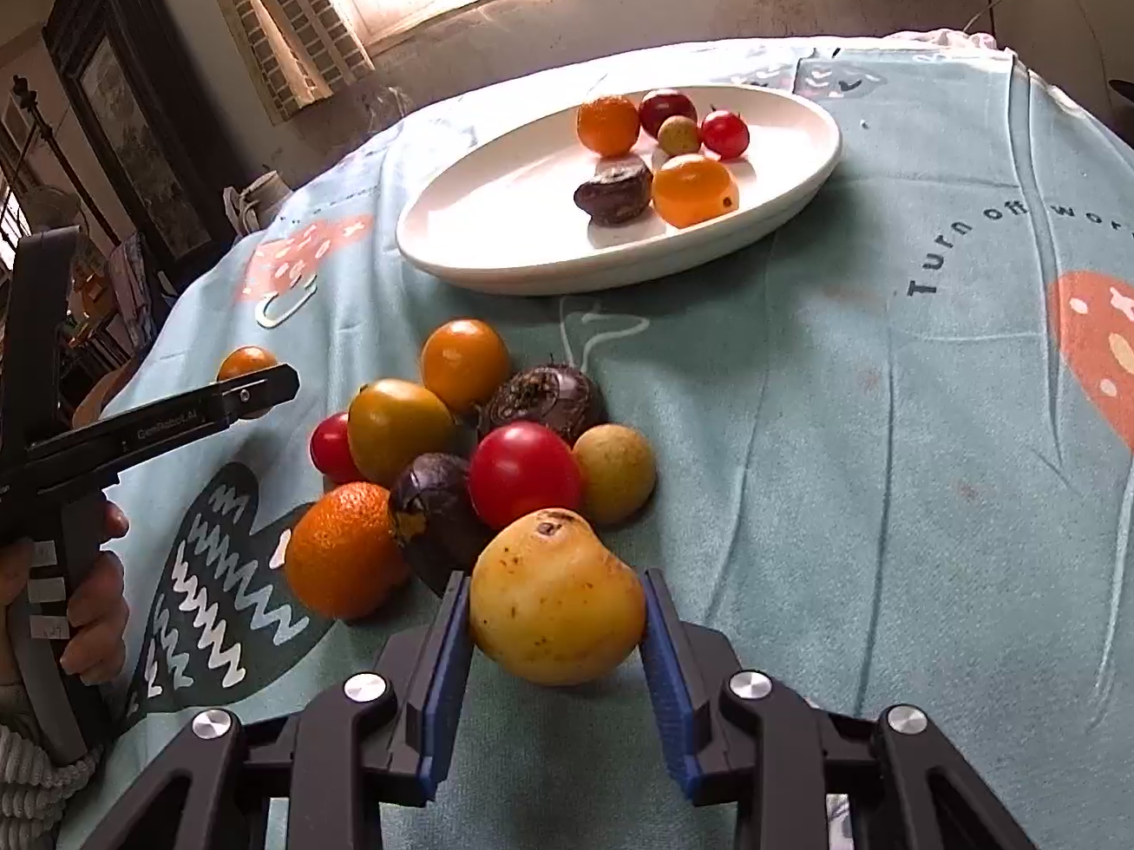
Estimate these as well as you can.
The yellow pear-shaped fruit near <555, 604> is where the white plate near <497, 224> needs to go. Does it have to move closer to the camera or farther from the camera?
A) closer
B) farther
A
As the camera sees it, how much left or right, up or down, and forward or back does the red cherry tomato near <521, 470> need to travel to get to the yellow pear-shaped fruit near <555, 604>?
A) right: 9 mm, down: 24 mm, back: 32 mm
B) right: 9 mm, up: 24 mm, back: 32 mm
A
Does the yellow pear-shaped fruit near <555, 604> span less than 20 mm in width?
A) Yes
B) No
B
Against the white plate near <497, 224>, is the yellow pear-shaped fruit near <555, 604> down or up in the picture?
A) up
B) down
B
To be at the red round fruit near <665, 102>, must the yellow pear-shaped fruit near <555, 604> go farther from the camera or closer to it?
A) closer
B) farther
B
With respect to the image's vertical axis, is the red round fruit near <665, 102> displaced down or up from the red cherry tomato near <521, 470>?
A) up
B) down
A
